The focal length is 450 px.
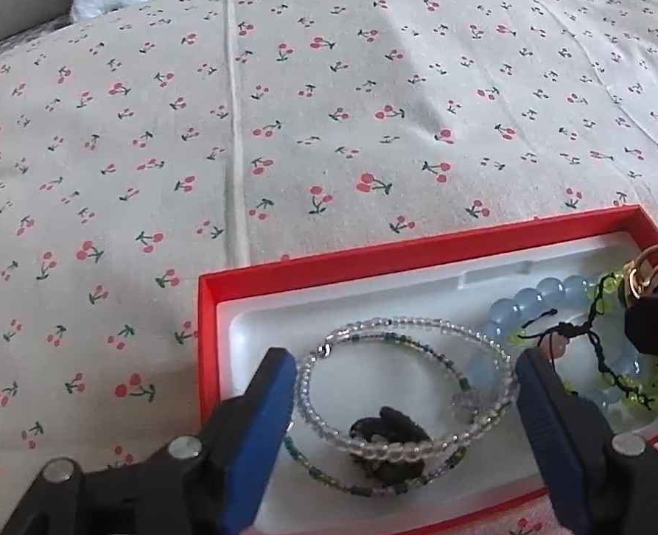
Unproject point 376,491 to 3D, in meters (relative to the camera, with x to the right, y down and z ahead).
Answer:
(0.011, 0.061, 0.113)

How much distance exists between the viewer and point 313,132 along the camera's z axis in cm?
27.3

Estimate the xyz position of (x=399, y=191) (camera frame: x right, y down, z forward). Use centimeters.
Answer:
(3.6, -3.9, 22.9)

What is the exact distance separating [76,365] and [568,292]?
0.692ft

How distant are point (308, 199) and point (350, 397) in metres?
0.119

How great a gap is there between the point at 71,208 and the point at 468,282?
22.9 centimetres

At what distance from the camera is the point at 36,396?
173 millimetres

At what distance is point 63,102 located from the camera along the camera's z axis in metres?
0.289

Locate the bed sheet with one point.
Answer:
(422, 113)

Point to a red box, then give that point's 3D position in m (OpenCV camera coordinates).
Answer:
(212, 340), at (-0.038, 0.023, 0.142)

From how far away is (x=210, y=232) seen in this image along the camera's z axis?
8.90 inches

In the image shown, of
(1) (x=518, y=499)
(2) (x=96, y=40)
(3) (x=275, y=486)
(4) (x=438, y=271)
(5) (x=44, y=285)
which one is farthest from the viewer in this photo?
(2) (x=96, y=40)

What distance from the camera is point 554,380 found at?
0.093 metres

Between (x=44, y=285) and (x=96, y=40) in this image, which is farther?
(x=96, y=40)

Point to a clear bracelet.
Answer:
(378, 334)

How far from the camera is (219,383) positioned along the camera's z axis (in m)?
0.136

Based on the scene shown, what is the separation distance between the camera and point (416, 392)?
0.141 m

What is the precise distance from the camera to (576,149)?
258mm

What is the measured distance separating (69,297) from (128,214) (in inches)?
2.26

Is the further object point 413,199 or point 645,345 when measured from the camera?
point 413,199
